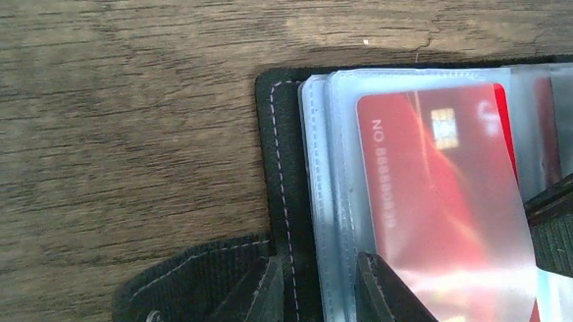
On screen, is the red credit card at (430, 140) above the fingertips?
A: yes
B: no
A
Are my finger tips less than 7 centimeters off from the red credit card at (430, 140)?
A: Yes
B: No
A
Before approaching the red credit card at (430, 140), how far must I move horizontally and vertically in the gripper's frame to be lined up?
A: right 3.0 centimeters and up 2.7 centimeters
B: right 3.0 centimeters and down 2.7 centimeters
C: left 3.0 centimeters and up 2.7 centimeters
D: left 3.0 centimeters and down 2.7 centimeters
A
